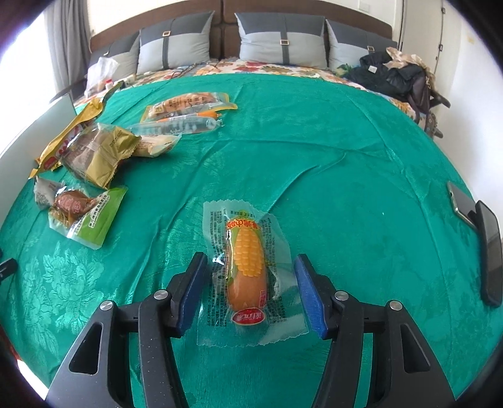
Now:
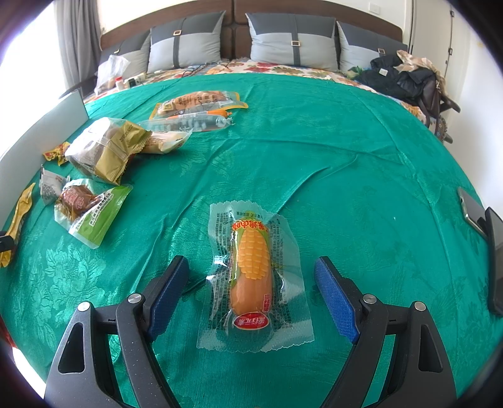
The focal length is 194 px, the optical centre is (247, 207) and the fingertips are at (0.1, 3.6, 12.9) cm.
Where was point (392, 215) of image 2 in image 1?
[380, 210]
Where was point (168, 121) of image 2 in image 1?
[158, 124]
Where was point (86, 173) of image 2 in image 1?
[79, 177]
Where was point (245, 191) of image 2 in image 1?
[236, 191]
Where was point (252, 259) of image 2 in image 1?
[248, 257]
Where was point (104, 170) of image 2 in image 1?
[94, 176]
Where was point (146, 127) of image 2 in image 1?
[137, 131]
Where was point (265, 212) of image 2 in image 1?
[256, 211]
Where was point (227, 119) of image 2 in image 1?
[217, 121]
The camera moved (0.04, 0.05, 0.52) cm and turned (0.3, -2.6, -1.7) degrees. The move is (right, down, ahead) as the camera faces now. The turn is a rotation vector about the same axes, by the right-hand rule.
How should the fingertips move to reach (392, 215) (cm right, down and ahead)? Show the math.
In image 1: (380, 210)
Lens distortion: too large to triangulate
Depth: about 14.0 cm
Right of the camera: about 13.1 cm
Down from the camera: about 0.7 cm
From the fingertips = (right, down, depth) - fingertips = (13.1, 0.7, 14.0) - (0.1, 3.6, 12.9) = (13.0, -2.9, 1.1) cm
Between the fingers? no
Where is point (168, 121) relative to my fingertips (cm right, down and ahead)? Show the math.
In image 1: (158, 124)
Lens distortion: too large to triangulate
Depth: about 22.6 cm
Right of the camera: about -10.7 cm
Down from the camera: about -11.6 cm
From the fingertips = (right, down, depth) - fingertips = (-10.7, -11.6, 22.6) - (0.1, 3.6, 12.9) = (-10.8, -15.2, 9.7) cm
Between the fingers? no
